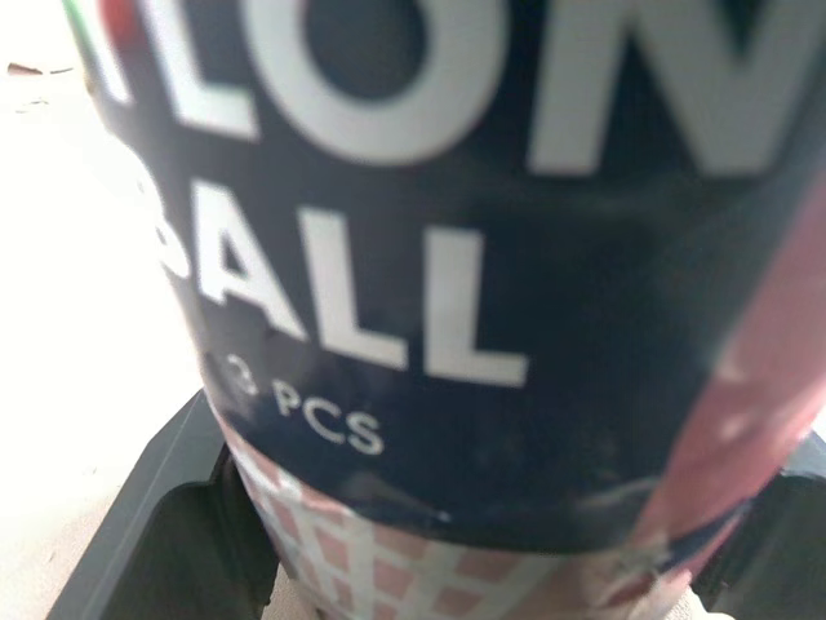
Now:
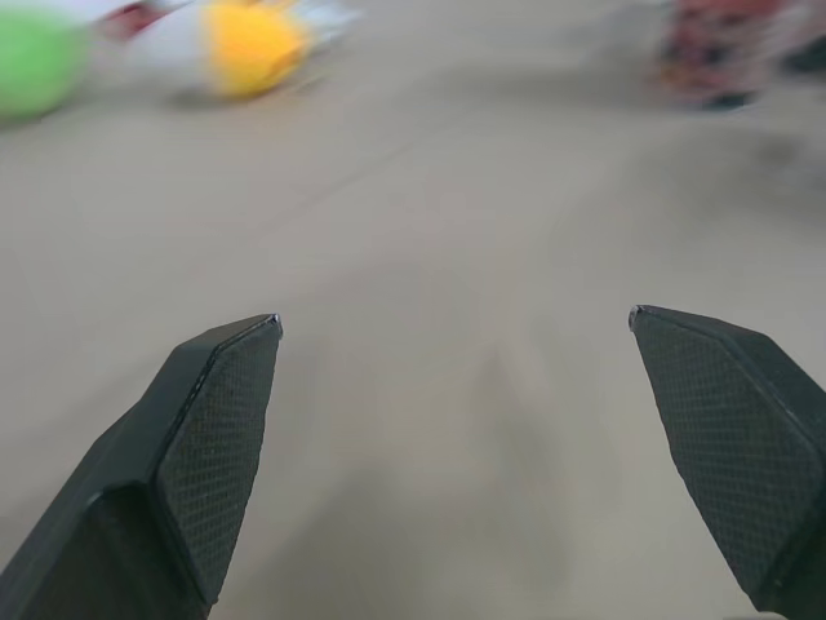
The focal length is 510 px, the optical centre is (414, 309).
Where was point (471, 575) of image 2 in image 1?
out of view
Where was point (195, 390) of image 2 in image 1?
on the gripper
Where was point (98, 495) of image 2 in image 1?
on the gripper
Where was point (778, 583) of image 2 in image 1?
on the gripper
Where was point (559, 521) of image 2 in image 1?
out of view
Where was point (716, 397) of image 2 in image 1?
on the gripper
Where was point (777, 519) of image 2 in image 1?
on the gripper
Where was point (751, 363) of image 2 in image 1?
on the gripper
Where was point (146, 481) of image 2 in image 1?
on the gripper
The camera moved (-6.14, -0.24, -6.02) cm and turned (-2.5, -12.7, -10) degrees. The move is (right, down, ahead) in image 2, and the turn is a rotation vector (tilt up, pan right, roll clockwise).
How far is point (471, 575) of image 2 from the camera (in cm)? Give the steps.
Match in image 1: out of view, so can't triangulate
Depth ≈ 11.8 cm
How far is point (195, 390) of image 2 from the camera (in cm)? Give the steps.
Match in image 1: it moves with the camera, so can't triangulate
Depth ≈ 6.7 cm
